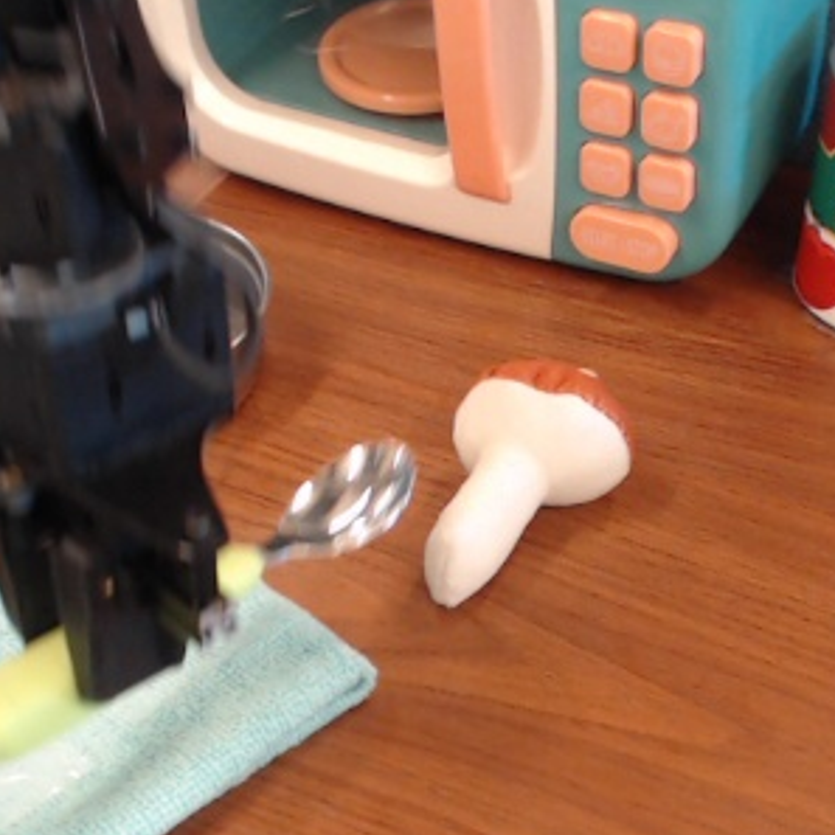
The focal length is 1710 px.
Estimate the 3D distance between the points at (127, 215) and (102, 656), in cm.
10.1
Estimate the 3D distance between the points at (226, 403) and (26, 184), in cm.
7.5
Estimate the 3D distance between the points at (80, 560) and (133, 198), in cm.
8.0
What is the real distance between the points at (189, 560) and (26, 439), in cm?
4.6
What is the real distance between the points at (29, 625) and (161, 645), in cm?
3.5
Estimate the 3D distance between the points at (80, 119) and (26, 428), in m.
0.07
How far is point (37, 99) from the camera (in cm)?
31.7
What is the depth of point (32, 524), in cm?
39.7
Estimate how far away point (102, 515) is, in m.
0.37
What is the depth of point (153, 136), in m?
0.34
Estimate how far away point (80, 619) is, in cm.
37.9
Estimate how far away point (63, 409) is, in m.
0.35
